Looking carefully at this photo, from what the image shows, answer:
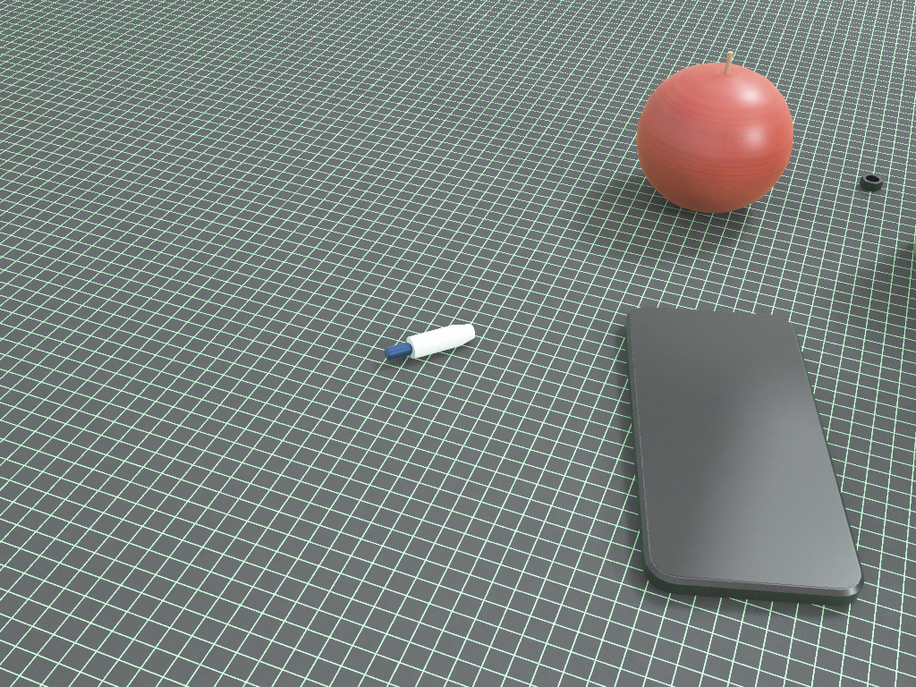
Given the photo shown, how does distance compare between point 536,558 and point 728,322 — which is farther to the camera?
point 728,322

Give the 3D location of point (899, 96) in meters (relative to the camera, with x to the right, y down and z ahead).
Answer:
(0.268, -0.150, 0.648)

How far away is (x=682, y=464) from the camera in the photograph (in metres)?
0.389

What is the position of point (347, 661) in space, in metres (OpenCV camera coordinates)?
(-0.034, 0.098, 0.331)

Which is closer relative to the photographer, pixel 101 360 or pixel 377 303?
pixel 101 360

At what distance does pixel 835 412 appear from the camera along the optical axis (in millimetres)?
425

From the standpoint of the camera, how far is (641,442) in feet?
1.304

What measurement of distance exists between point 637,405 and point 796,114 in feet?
0.967

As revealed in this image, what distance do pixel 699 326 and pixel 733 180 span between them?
87 millimetres

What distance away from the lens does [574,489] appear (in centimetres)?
38.9

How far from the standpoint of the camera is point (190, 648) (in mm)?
333

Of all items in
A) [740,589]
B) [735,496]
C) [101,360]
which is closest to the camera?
[740,589]

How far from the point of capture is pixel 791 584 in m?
0.348

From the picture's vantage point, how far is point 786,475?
38.6 cm

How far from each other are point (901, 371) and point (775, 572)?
0.139 m

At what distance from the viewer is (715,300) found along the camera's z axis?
1.580 ft

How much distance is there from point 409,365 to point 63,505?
5.64 inches

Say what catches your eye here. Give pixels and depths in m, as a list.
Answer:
- phone (733, 462): 0.391 m
